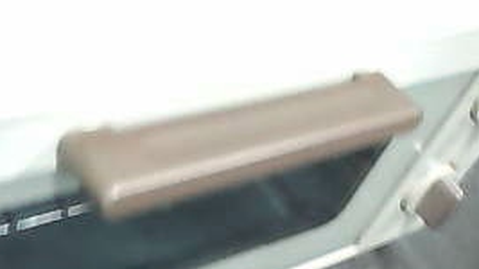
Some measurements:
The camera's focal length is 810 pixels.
how wide the handle at (235, 144) is?
2.7 cm
Report the depth value at the handle at (235, 144).
25.8 cm
